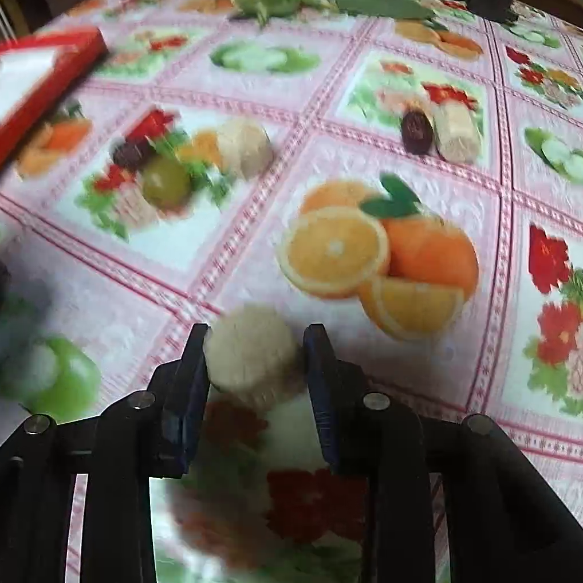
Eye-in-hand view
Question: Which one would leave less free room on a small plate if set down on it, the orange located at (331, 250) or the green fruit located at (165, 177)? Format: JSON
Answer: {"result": "the orange"}

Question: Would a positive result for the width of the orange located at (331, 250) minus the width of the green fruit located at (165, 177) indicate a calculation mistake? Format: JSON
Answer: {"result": "no"}

